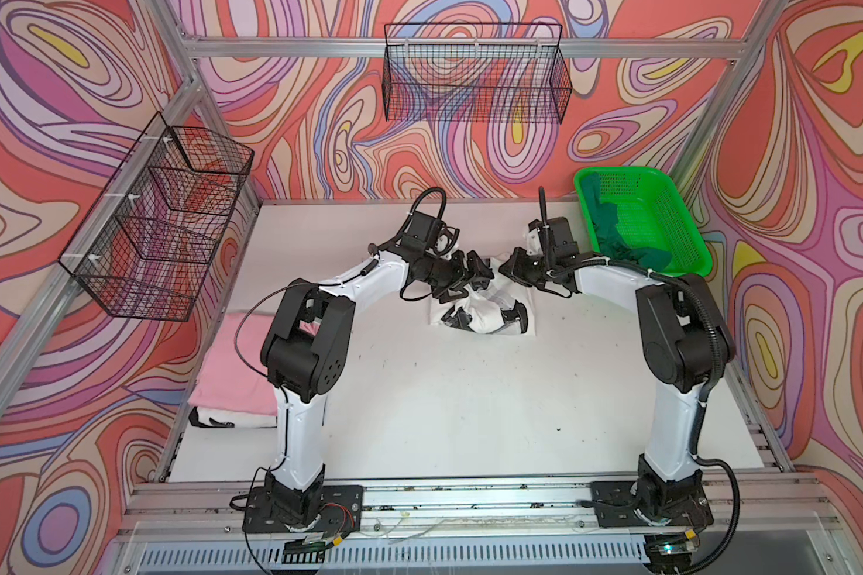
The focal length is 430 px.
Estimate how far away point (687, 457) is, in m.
0.622
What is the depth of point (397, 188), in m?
1.252
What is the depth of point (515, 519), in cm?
73.7
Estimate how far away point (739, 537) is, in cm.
70.0
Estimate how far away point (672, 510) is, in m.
0.689
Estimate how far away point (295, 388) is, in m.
0.559
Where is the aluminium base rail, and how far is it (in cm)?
(498, 513), 75.0 cm
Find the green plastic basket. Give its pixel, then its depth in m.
(652, 209), 1.211 m
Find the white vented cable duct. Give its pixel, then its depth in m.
(604, 554), 0.709 m
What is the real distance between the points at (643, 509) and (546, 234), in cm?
49.6
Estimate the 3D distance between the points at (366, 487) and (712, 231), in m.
0.976
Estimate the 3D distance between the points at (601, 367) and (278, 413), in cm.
66.0
